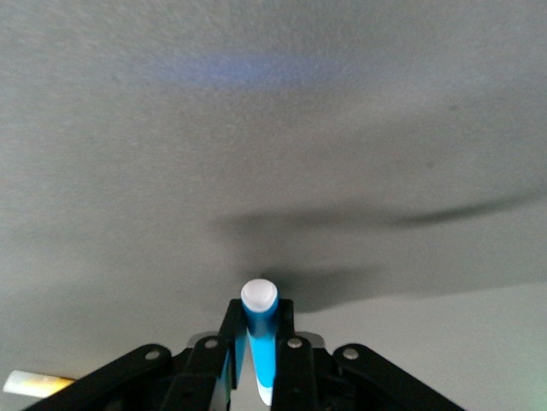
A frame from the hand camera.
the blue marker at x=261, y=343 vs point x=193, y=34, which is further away The blue marker at x=261, y=343
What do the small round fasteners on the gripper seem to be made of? They seem to be made of metal.
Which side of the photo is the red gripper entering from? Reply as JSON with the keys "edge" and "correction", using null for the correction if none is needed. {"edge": "bottom", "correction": "The gripper is black, not red."}
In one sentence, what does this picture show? A black robotic gripper holds a blue object with white ends in front of a plain grey surface, with a pale cylindrical object partly visible at the lower left.
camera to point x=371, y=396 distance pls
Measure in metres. 0.094 metres
